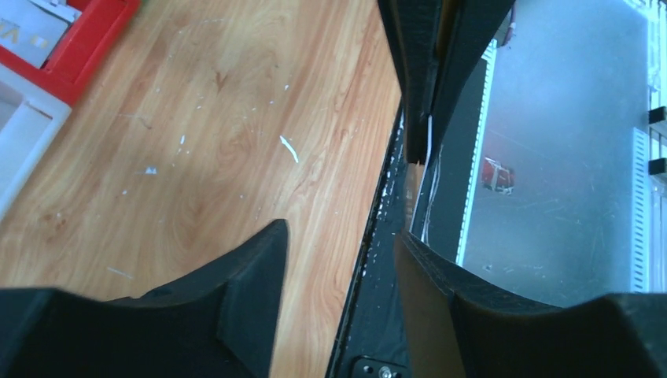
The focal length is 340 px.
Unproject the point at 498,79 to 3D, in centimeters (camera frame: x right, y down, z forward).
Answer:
(24.0, -17.1, 50.9)

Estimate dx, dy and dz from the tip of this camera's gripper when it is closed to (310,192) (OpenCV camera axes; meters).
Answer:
(-0.031, -0.019, 0.219)

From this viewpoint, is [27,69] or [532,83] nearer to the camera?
[27,69]

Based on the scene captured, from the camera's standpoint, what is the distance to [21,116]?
0.818ft

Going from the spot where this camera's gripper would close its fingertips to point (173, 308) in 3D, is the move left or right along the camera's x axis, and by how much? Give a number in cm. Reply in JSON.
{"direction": "left", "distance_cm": 2.7}

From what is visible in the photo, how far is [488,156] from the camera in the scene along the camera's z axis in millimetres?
471

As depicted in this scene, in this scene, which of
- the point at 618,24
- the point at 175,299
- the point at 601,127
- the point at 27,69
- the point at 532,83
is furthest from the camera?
the point at 618,24

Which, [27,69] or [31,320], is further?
[27,69]

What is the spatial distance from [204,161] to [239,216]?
6.4 cm

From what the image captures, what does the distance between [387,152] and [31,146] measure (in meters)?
0.337

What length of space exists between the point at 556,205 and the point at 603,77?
0.302m

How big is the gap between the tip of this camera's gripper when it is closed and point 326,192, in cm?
22.7

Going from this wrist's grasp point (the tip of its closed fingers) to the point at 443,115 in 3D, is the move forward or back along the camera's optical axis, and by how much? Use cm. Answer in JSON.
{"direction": "back", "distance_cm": 3.2}

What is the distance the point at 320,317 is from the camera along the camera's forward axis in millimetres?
349

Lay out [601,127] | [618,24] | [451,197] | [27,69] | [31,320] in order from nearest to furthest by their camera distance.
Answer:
[31,320] → [27,69] → [451,197] → [601,127] → [618,24]

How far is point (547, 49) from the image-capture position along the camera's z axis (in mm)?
570

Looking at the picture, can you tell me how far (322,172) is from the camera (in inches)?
14.86

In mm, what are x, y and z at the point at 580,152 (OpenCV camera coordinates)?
(396, -66, 552)

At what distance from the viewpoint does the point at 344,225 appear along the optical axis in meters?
0.376

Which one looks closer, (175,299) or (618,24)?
(175,299)

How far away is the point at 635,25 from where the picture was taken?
69.5 cm

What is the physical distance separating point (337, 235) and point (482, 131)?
0.866ft

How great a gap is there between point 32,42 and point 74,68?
0.051 m

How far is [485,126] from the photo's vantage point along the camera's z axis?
0.480 metres

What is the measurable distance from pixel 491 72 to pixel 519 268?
0.288 m

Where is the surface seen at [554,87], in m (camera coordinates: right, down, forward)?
(0.358, -0.174, 0.558)

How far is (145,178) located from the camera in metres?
0.311
